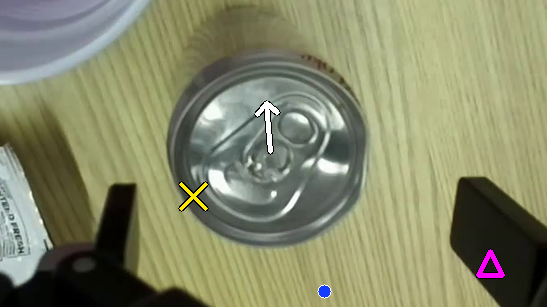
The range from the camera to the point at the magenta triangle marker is 150 mm.
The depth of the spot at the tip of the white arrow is 154 mm.
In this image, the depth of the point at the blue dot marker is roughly 301 mm.
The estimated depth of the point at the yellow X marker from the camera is 163 mm.
